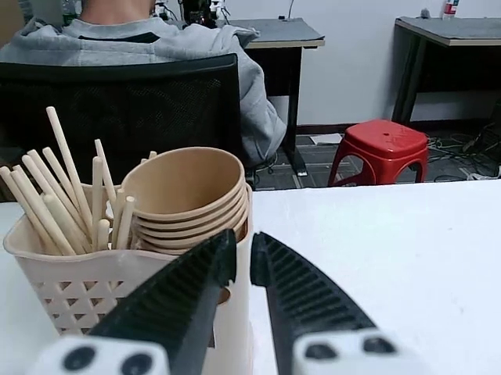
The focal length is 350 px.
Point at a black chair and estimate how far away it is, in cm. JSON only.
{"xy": [126, 102], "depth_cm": 57.9}
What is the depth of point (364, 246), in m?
0.43
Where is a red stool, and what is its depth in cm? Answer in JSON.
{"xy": [376, 149], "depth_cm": 128.2}
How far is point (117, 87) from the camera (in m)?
0.56
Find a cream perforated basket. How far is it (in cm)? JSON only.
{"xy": [71, 300], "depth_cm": 22.0}
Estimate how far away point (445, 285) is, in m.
0.38
